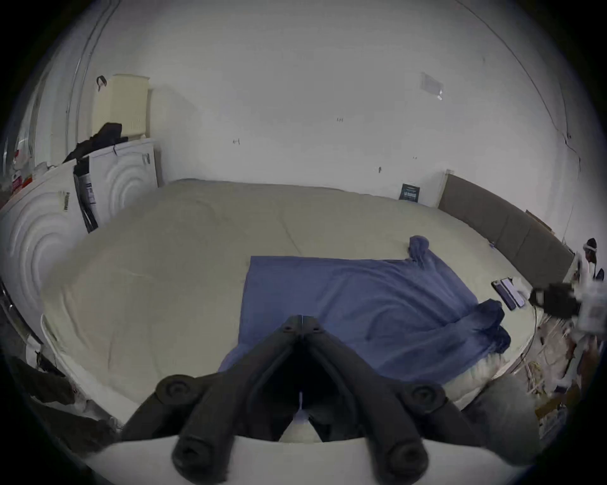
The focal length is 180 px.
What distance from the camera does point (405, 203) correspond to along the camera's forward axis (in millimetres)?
1090

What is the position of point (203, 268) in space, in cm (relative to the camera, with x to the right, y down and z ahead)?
(-22.5, 5.8, 36.1)

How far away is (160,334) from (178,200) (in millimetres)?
656

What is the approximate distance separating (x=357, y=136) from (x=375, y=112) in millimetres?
213

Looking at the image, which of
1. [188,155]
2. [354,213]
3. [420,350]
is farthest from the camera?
[188,155]

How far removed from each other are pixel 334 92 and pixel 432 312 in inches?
46.84

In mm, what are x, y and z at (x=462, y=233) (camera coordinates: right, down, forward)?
(890, -57, 755)

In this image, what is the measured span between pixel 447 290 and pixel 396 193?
101.1 centimetres

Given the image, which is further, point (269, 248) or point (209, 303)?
point (269, 248)

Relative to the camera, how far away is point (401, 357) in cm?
22.5

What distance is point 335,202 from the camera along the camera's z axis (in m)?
0.85

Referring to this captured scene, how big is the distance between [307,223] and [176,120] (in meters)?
1.19

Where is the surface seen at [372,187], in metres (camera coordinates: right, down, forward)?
(0.485, -0.394, 1.168)

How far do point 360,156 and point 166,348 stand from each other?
1.28 m

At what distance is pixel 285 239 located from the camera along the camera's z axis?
504 millimetres

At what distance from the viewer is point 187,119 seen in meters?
0.84

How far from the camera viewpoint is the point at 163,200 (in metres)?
0.65

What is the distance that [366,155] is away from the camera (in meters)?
1.05

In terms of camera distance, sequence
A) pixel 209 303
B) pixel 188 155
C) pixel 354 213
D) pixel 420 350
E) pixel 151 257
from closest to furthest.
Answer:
pixel 420 350
pixel 209 303
pixel 151 257
pixel 354 213
pixel 188 155

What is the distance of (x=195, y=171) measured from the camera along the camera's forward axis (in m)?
1.04

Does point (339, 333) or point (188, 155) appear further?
point (188, 155)

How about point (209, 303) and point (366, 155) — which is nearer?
point (209, 303)

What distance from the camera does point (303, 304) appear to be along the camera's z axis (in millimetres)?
318
